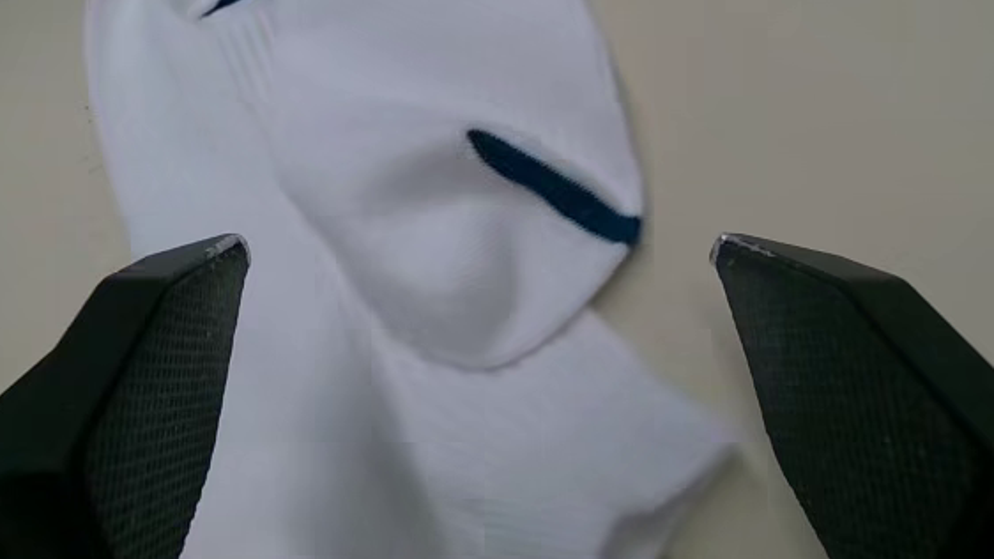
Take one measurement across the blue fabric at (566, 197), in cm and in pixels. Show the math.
Real span ~ 4.0 cm
Edge pixels: (469, 141), (637, 238)
Apparent span = sqrt((637 - 469)**2 + (238 - 141)**2) = 194 px
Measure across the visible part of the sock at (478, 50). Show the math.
Real span ~ 8.1 cm
Edge pixels: (277, 94), (594, 25)
Apparent span = sqrt((594 - 277)**2 + (94 - 25)**2) = 324 px
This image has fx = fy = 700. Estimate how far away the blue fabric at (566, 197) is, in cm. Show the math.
Depth = focal length * real span / apparent span = 700 * 4.0 / 194 = 14.4 cm
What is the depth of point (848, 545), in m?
0.071
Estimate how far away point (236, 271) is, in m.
0.098
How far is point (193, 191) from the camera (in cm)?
16.2
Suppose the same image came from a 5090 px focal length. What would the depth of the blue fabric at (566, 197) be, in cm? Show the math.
Depth = focal length * real span / apparent span = 5090 * 4.0 / 194 = 104.9 cm
